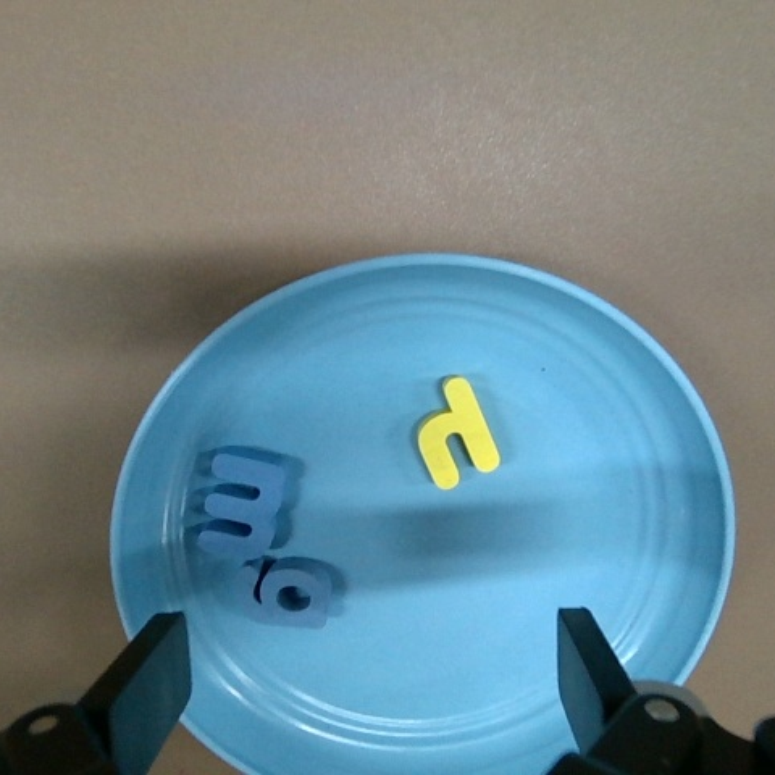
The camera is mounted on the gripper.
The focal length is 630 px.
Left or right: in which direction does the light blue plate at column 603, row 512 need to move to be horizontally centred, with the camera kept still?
left
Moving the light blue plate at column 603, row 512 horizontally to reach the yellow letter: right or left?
left
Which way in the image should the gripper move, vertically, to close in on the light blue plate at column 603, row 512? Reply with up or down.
up
